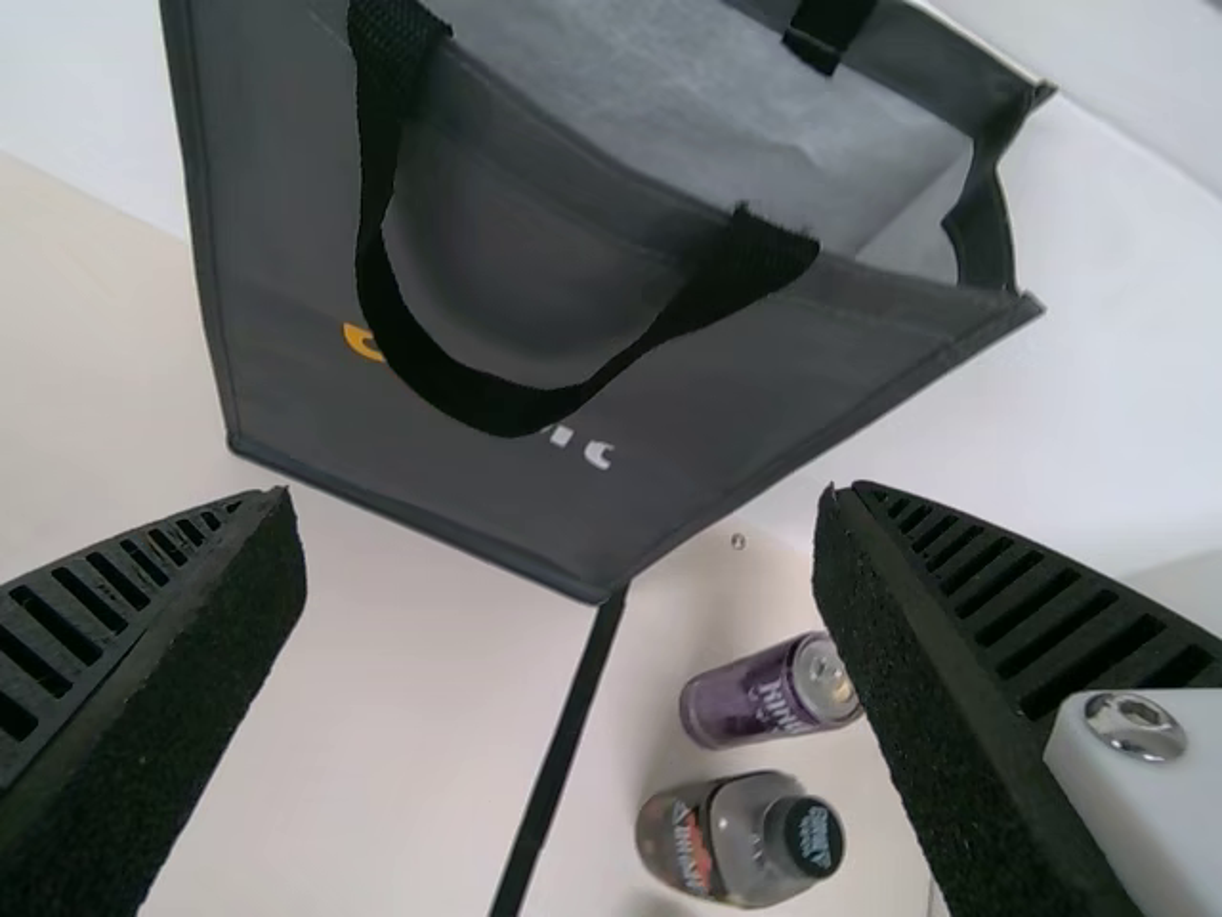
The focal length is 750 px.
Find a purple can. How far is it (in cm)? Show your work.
Position in the image: (791, 688)
Opposite edges: (749, 655), (780, 735)
Size in the image = √((780 - 749)² + (735 - 655)²) = 86 px
Physical size ≈ 5.1 cm
Distance from the camera = focal length × physical size / size in the image = 750 × 5.1 / 86 = 44.5 cm
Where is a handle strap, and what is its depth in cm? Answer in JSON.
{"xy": [396, 37], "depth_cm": 19.1}
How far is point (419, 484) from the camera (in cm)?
48.9
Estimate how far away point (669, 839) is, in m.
0.46
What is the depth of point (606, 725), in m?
0.53
